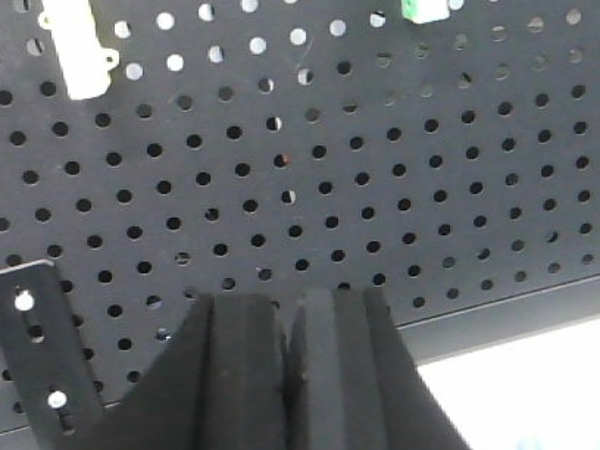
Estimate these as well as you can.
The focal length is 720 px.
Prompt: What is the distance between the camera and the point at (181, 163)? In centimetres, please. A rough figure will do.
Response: Approx. 29 centimetres

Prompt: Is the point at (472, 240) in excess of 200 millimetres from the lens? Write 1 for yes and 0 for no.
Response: 1

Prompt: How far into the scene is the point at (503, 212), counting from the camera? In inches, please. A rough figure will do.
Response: Approx. 12 inches

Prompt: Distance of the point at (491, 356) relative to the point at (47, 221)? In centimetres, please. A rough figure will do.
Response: Approx. 21 centimetres

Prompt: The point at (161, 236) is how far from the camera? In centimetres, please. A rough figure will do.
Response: Approx. 30 centimetres

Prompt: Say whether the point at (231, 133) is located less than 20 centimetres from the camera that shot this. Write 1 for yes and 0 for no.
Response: 0

